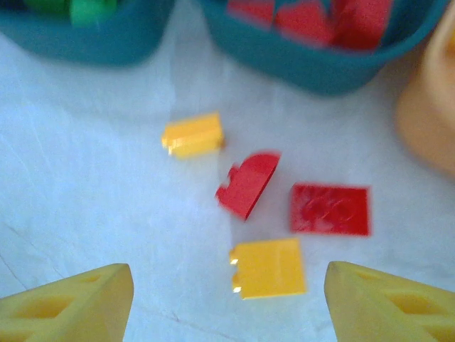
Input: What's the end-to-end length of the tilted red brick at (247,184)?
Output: 0.043 metres
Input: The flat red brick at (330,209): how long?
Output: 0.049 metres
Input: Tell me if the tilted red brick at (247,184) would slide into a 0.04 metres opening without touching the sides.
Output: yes
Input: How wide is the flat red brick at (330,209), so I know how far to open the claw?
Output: 0.031 metres
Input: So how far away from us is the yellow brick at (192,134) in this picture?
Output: 0.188 metres
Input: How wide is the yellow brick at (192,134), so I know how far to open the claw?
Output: 0.043 metres
